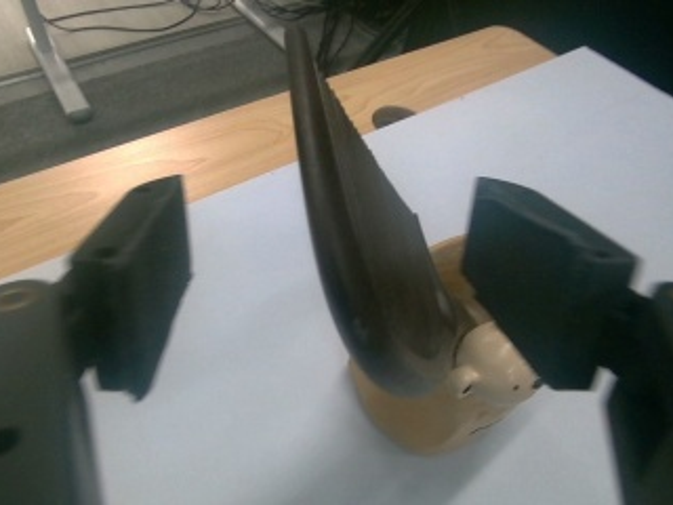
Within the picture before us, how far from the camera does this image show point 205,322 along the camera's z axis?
247 millimetres

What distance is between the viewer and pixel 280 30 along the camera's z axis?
1.594 m

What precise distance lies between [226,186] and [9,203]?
15.0 cm

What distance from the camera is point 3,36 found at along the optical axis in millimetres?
1406

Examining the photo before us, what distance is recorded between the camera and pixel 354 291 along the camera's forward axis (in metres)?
0.065

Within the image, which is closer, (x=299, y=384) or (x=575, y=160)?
(x=299, y=384)

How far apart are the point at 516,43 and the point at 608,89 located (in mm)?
125

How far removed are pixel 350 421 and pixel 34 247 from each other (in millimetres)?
226

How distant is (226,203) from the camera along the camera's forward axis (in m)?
0.301

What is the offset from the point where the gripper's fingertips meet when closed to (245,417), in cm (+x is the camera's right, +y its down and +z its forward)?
(-4.1, 8.5, 11.2)

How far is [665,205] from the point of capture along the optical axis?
1.207 feet

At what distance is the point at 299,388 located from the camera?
0.234 meters

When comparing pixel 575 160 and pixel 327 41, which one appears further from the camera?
pixel 327 41

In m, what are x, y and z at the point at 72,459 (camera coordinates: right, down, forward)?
(-0.029, 0.023, 0.048)

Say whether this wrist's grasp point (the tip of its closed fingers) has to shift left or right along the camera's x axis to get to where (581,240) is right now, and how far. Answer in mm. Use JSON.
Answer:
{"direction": "right", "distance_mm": 46}

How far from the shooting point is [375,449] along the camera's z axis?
22.2cm

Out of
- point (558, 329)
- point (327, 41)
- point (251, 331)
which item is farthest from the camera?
point (327, 41)

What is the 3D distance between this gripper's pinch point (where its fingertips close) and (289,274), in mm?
170

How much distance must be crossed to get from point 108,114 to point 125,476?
1.299 meters

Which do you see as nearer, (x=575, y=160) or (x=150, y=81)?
(x=575, y=160)

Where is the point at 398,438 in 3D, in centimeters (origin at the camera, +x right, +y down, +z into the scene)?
(2.8, 8.6, 21.3)

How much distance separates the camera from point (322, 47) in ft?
5.174

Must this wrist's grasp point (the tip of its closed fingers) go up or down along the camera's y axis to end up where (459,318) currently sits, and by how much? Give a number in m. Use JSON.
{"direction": "down", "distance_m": 0.027}

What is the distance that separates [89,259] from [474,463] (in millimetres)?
214

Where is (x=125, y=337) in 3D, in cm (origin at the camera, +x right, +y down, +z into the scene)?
(-3.7, 1.5, 7.7)

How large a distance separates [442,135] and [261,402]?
0.848ft

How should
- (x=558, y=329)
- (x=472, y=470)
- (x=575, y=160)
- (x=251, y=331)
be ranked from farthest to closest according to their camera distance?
(x=575, y=160), (x=251, y=331), (x=472, y=470), (x=558, y=329)
